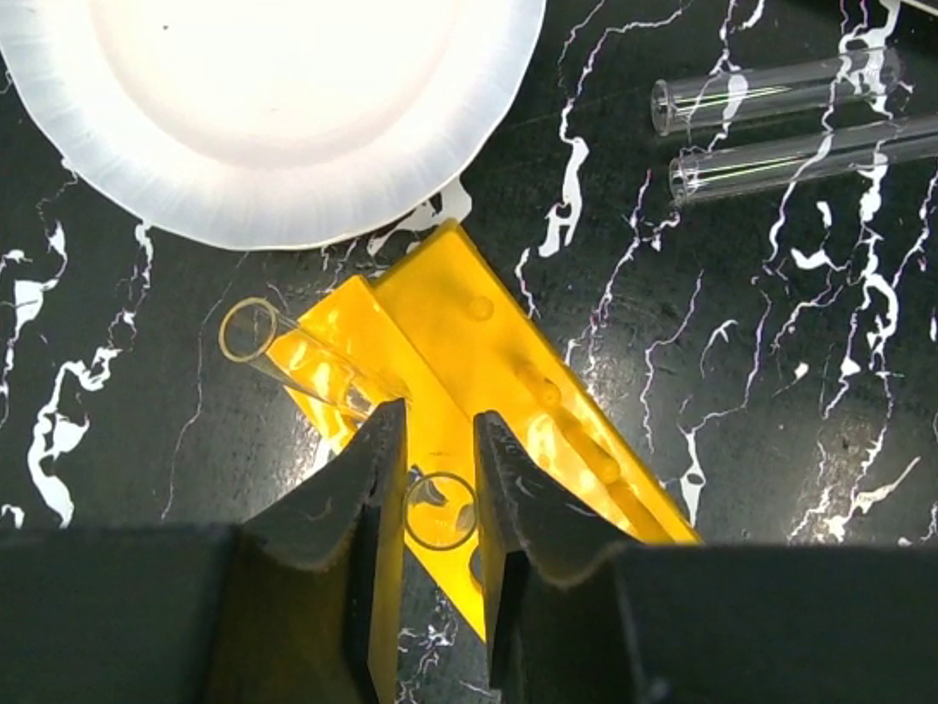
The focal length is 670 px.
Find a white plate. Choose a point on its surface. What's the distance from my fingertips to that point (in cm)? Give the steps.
Where the fingertips would meet: pixel (446, 422), depth ≈ 14.9 cm
White plate: pixel (264, 80), depth ≈ 27.6 cm
Forward = object depth - fingertip depth = 27.6 - 14.9 = 12.7 cm
Right of the fingertips ≈ -7.7 cm
Down from the fingertips ≈ -12.5 cm
Total distance = √(forward² + right² + down²) = √(12.7² + (-7.7)² + (-12.5)²) = 19.4 cm
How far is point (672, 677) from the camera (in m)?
0.038
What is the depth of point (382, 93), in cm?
27.2
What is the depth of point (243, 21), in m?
0.274
